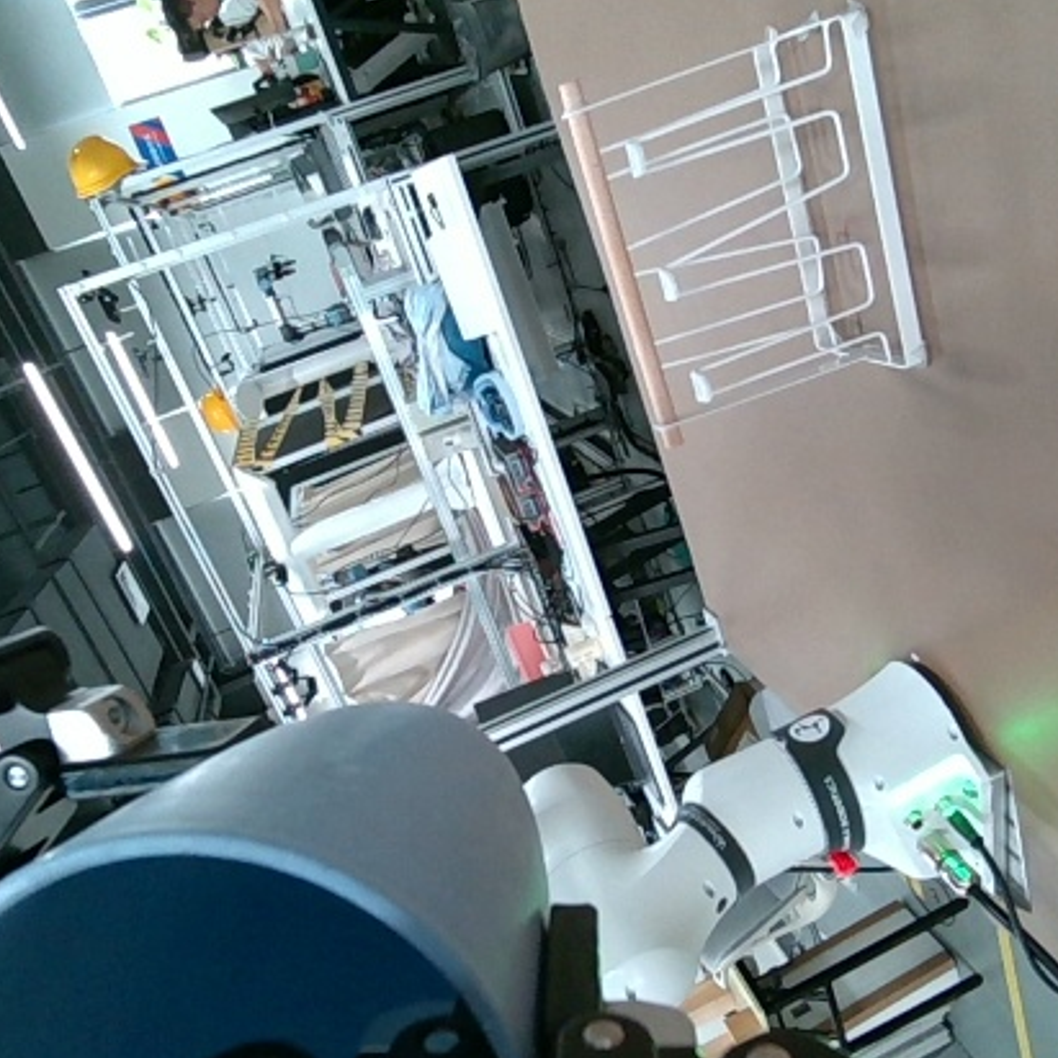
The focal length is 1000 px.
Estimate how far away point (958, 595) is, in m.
0.811
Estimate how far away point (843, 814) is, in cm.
85.9
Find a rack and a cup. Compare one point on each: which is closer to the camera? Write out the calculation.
Rack: pixel (871, 207), depth ≈ 69.8 cm
Cup: pixel (217, 979), depth ≈ 17.6 cm
Comparison: 17.6 < 69.8
Answer: cup
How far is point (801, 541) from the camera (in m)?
1.110
